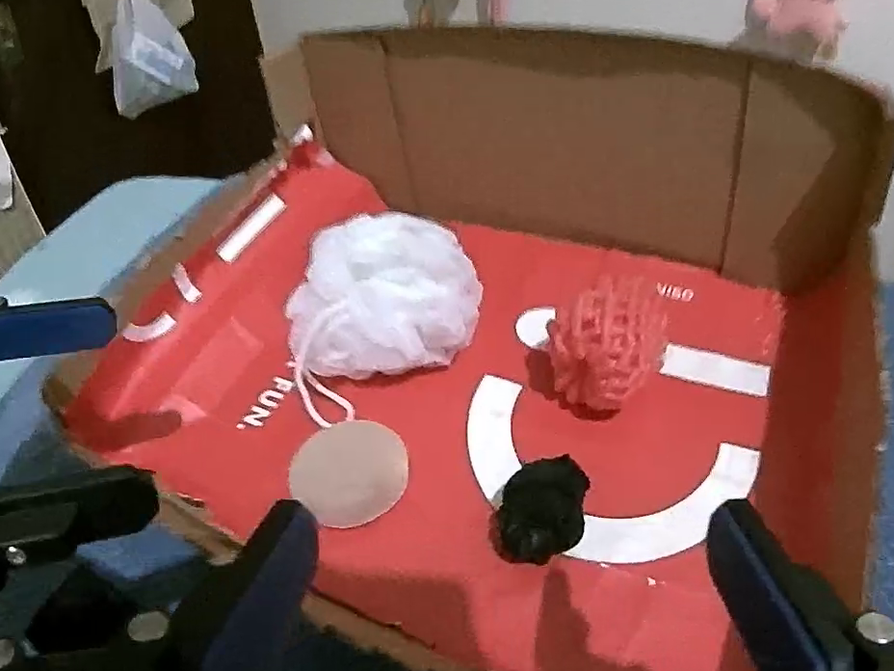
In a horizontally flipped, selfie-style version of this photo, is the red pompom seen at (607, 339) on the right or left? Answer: left
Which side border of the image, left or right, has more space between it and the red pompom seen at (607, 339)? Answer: left
